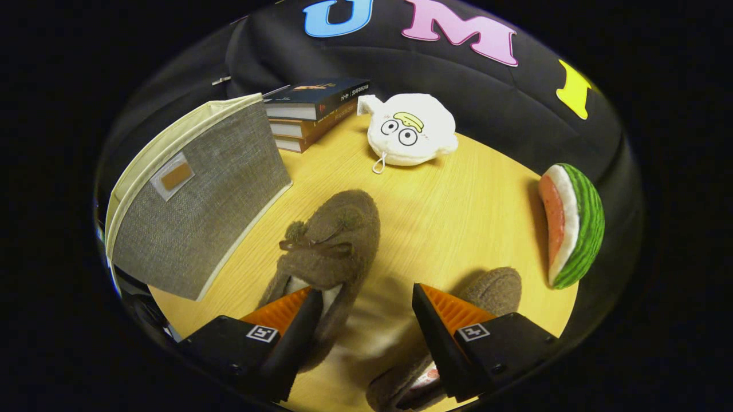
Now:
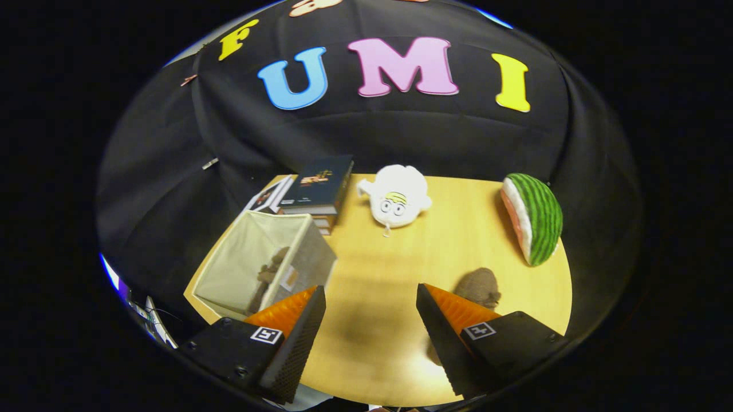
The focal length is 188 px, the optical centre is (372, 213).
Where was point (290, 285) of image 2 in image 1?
[167, 189]
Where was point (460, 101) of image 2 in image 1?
[517, 76]
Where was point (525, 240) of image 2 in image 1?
[564, 248]
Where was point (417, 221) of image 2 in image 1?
[427, 168]
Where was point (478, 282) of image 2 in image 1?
[501, 293]
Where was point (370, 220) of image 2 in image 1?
[363, 147]
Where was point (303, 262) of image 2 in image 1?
[212, 157]
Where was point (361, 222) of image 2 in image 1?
[349, 148]
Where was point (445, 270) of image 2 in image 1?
[448, 252]
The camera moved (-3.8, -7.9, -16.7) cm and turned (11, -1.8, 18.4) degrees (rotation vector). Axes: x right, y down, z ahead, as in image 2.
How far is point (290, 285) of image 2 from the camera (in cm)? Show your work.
In image 1: (167, 189)
Lens distortion: too large to triangulate
Estimated depth ≈ 24.6 cm
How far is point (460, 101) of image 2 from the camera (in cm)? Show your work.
In image 1: (517, 76)
Lens distortion: too large to triangulate
Estimated depth ≈ 50.7 cm
